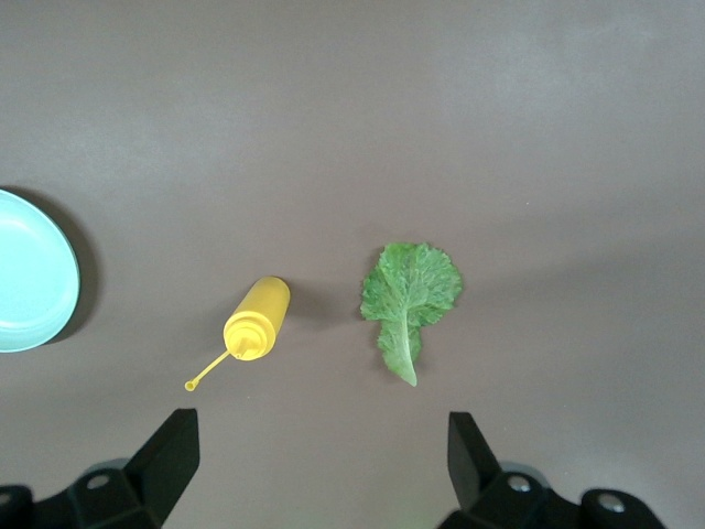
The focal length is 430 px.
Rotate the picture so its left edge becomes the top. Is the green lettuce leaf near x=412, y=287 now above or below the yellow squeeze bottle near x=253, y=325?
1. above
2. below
2

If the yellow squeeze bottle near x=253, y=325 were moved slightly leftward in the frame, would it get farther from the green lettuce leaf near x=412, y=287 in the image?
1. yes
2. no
1

